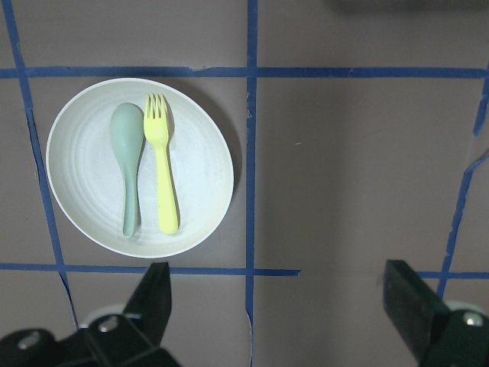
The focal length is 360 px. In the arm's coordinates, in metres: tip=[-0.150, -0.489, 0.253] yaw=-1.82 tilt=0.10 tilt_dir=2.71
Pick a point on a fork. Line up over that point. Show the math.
Fork: pixel (155, 122)
Where the gripper would land: (269, 150)
Error right in the image ≈ -0.117 m
Error up in the image ≈ 0.034 m
Image right, in the arm's axes = (cos(yaw), sin(yaw)) = (cos(-1.82), sin(-1.82)) = (-0.247, -0.969)
Image up, in the arm's axes = (-sin(yaw), cos(yaw)) = (0.969, -0.247)
Move = error right · image right + error up · image up = -0.117 · (-0.247, -0.969) + 0.034 · (0.969, -0.247) = (0.062, 0.105) m
Goal = tip + move = (-0.150, -0.489) + (0.062, 0.105) = (-0.088, -0.384) m
Length of the move = √(0.062² + 0.105²) = 0.122 m
Lined up to begin with (within 0.02 m)? 0.122 ≥ 0.02, so no
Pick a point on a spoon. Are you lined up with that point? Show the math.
Spoon: pixel (126, 121)
Where the gripper would land: (269, 150)
Error right in the image ≈ -0.148 m
Error up in the image ≈ 0.035 m
Image right, in the arm's axes = (cos(yaw), sin(yaw)) = (cos(-1.82), sin(-1.82)) = (-0.247, -0.969)
Image up, in the arm's axes = (-sin(yaw), cos(yaw)) = (0.969, -0.247)
Move = error right · image right + error up · image up = -0.148 · (-0.247, -0.969) + 0.035 · (0.969, -0.247) = (0.070, 0.135) m
Goal = tip + move = (-0.150, -0.489) + (0.070, 0.135) = (-0.080, -0.354) m
Length of the move = √(0.070² + 0.135²) = 0.152 m
Lined up (within 0.02 m)? 0.152 ≥ 0.02, so no
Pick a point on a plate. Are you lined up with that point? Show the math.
Plate: pixel (84, 173)
Where the gripper would land: (269, 150)
Error right in the image ≈ -0.207 m
Error up in the image ≈ -0.024 m
Image right, in the arm's axes = (cos(yaw), sin(yaw)) = (cos(-1.82), sin(-1.82)) = (-0.247, -0.969)
Image up, in the arm's axes = (-sin(yaw), cos(yaw)) = (0.969, -0.247)
Move = error right · image right + error up · image up = -0.207 · (-0.247, -0.969) + (-0.024) · (0.969, -0.247) = (0.028, 0.207) m
Goal = tip + move = (-0.150, -0.489) + (0.028, 0.207) = (-0.122, -0.282) m
Length of the move = √(0.028² + 0.207²) = 0.209 m
Lined up (within 0.02 m)? 0.209 ≥ 0.02, so no
